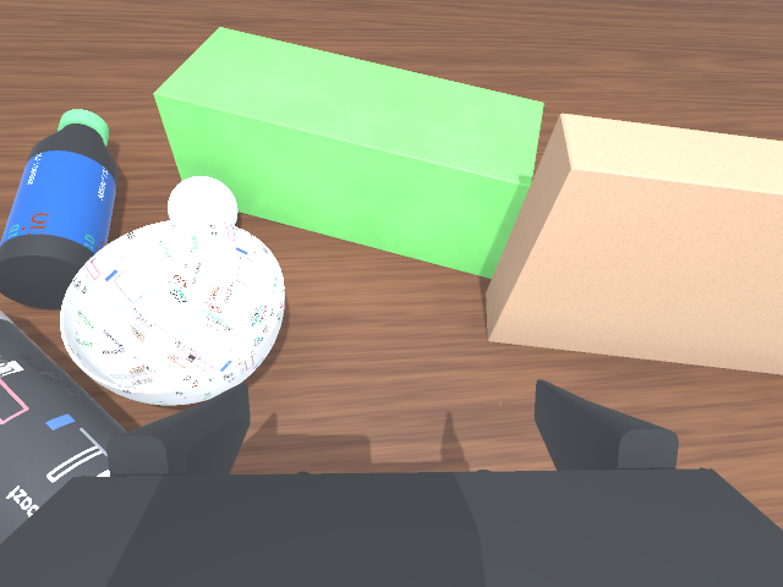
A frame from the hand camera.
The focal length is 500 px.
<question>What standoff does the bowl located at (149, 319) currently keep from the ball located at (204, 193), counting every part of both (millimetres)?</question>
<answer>~20 mm.</answer>
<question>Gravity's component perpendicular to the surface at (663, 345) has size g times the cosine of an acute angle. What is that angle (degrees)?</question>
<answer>~90 degrees.</answer>
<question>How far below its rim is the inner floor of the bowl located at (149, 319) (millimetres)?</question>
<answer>~49 mm.</answer>
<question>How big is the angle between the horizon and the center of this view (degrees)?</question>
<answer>~54 degrees.</answer>
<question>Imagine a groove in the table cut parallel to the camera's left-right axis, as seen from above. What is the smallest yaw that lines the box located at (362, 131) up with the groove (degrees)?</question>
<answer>~15 degrees.</answer>
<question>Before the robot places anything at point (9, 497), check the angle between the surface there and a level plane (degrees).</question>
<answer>~15 degrees.</answer>
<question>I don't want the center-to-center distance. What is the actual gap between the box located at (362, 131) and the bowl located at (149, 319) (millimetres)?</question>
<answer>~53 mm.</answer>
